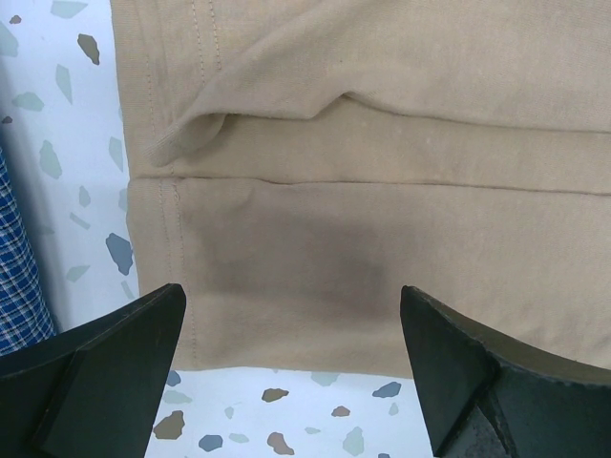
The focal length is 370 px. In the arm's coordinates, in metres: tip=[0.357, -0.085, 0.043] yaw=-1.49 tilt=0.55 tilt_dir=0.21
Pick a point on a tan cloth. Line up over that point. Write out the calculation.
Tan cloth: at (334, 153)
Spot straight below the gripper: (298, 264)
Gap right in the image ≈ 0.015 m
Gap up in the image ≈ 0.053 m
Image right, in the arm's axes = (cos(yaw), sin(yaw)) = (cos(-1.49), sin(-1.49)) = (0.081, -0.997)
Image up, in the arm's axes = (-sin(yaw), cos(yaw)) = (0.997, 0.081)
Move = gap right * image right + gap up * image up = 0.015 * (0.081, -0.997) + 0.053 * (0.997, 0.081) = (0.054, -0.011) m
Goal = tip + move = (0.357, -0.085) + (0.054, -0.011) = (0.411, -0.096) m
Distance to move = sqrt(0.054^2 + (-0.011)^2) = 0.055 m
Lined up before moving (within 0.02 m)? 0.055 >= 0.02, so no
